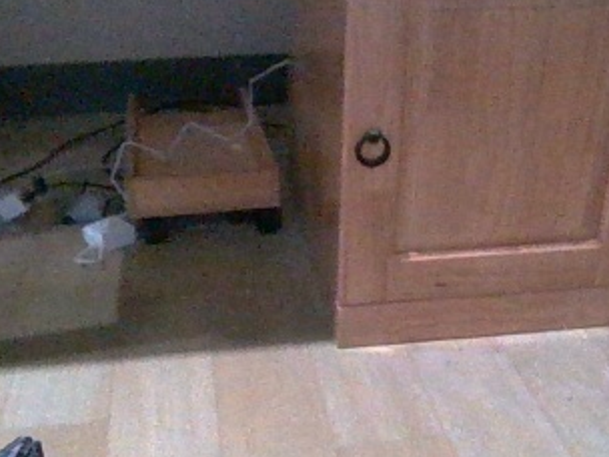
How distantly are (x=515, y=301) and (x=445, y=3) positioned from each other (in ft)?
1.248

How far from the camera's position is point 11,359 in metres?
1.037

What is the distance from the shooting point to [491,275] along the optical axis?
99.0cm

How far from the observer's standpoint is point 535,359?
100.9 cm

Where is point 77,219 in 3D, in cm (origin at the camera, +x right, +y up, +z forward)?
(-40.0, 1.5, 140.7)

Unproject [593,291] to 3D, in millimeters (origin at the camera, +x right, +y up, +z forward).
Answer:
(365, -80, 1005)

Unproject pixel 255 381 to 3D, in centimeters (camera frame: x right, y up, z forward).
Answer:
(-6.1, -19.2, 98.7)

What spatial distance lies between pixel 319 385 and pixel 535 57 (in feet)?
1.499

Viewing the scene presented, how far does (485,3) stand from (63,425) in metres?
0.671

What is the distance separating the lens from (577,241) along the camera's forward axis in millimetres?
980

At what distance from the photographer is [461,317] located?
3.343ft

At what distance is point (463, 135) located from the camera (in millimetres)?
920

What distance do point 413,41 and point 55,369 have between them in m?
0.599

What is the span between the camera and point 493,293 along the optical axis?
1005 mm

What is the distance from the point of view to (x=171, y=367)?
1.016 meters

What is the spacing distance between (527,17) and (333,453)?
52.1 centimetres

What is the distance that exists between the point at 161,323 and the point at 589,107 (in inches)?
24.39

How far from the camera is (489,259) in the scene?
38.43 inches
